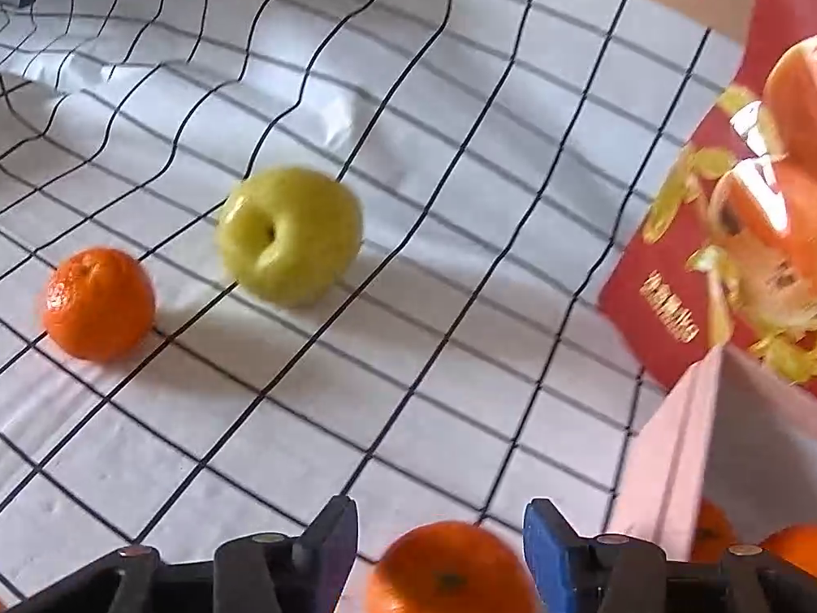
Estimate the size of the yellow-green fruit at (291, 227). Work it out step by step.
True span: about 5.6 cm
Endpoints: (257, 295), (319, 172)
Apparent span = sqrt((319 - 257)^2 + (295 - 172)^2) = 138 px
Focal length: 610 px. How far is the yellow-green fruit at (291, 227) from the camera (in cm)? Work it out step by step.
Depth = focal length * true span / apparent span = 610 * 5.6 / 138 = 24.8 cm
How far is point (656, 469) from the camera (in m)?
0.21
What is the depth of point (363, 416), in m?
0.23
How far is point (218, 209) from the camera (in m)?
0.30
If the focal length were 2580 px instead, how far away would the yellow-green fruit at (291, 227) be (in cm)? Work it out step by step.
Depth = focal length * true span / apparent span = 2580 * 5.6 / 138 = 104.7 cm
